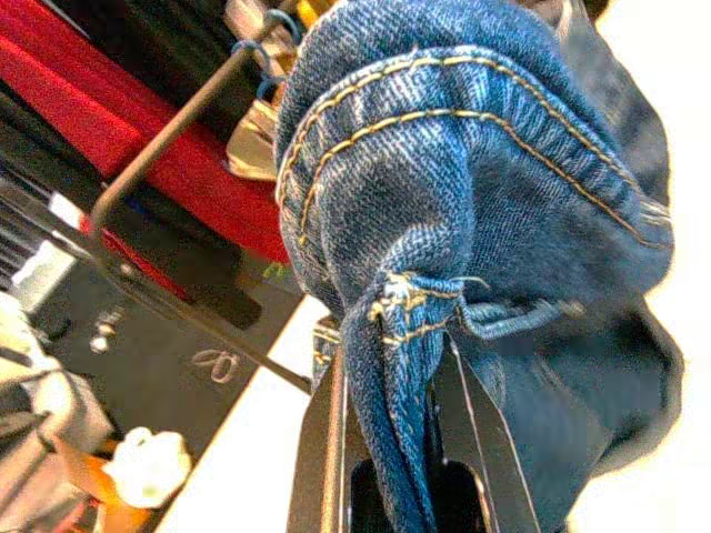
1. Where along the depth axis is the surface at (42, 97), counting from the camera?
Around 0.624 metres.
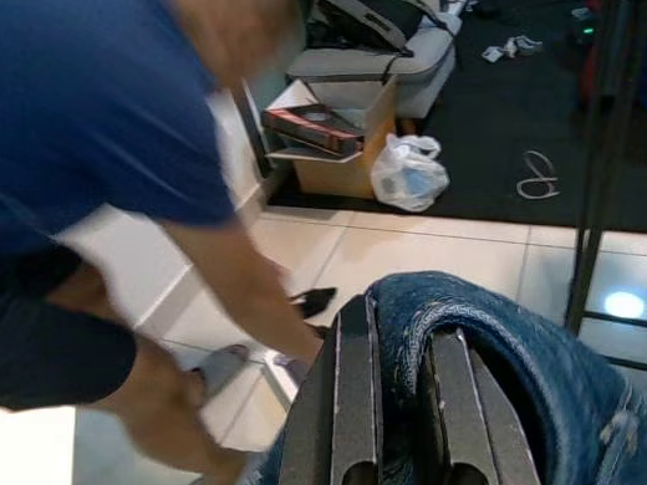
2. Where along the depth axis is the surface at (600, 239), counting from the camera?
Around 0.596 metres.
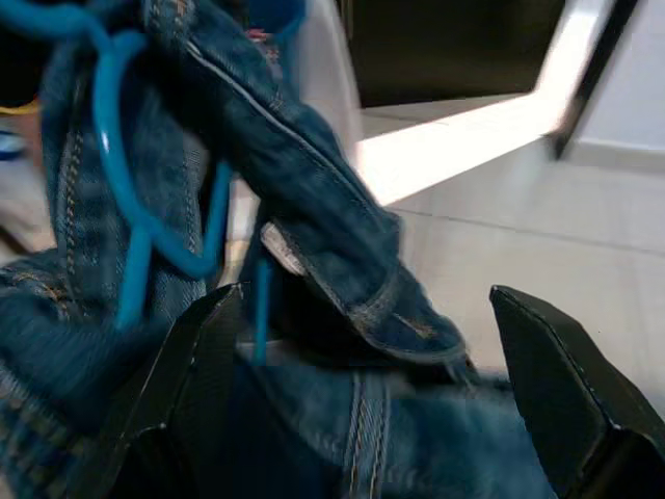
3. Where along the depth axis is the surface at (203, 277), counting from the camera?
Around 0.119 metres.
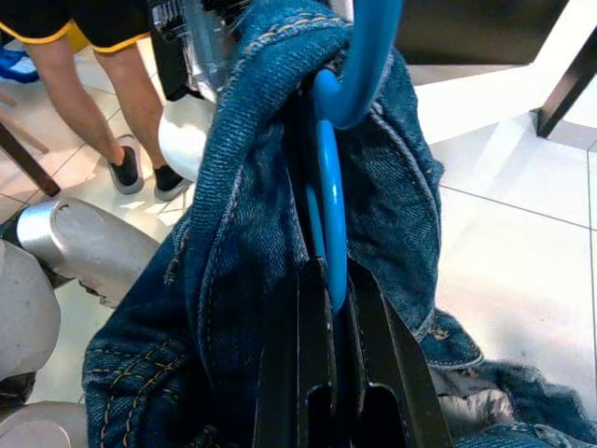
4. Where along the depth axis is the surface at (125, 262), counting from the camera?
Around 0.421 metres.
